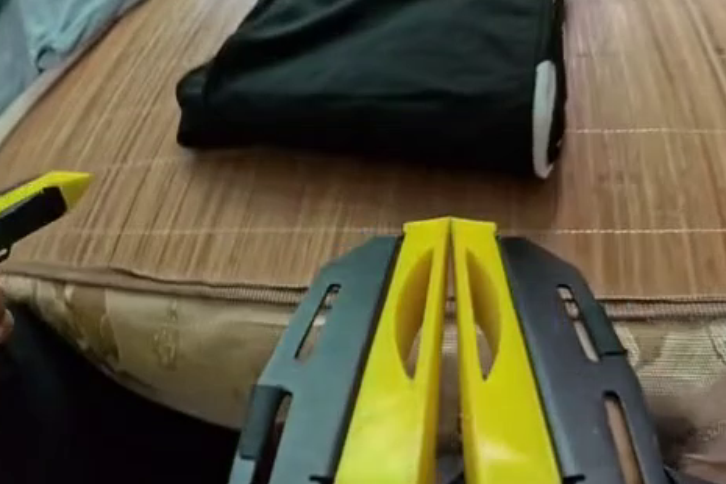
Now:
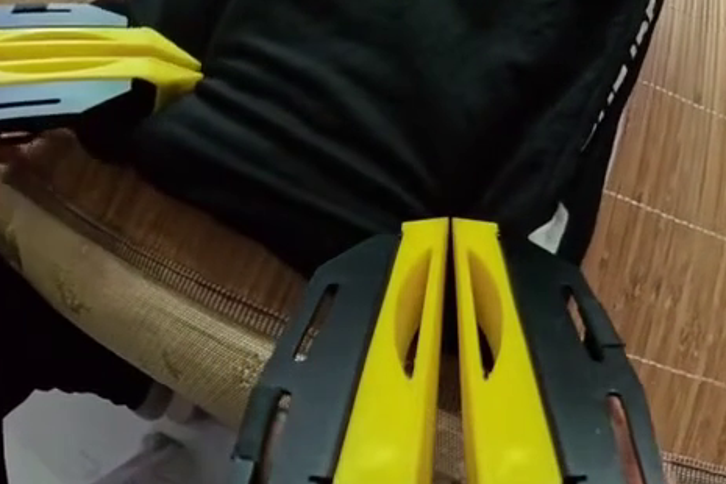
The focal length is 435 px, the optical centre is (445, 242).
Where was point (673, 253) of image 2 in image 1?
[624, 152]
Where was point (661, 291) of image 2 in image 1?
[624, 179]
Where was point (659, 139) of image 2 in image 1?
[584, 87]
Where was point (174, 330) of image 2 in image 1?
[260, 336]
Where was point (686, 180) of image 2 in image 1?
[614, 104]
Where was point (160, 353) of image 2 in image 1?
[251, 366]
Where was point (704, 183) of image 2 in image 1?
[630, 101]
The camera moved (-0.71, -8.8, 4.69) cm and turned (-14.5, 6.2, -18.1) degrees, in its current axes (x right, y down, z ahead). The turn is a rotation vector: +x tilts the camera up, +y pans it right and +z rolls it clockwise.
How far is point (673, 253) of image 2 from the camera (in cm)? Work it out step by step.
Match in image 1: (624, 152)
Lens distortion: too large to triangulate
Estimated depth ≈ 19.3 cm
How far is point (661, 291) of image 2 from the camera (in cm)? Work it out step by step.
Match in image 1: (624, 179)
Lens distortion: too large to triangulate
Estimated depth ≈ 18.9 cm
